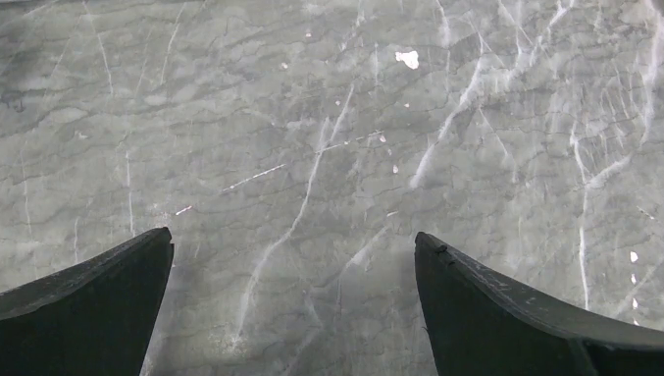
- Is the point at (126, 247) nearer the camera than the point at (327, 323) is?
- yes
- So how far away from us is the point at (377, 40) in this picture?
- 219 millimeters
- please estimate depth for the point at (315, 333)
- 165 millimeters
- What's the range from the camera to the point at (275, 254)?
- 174 millimeters
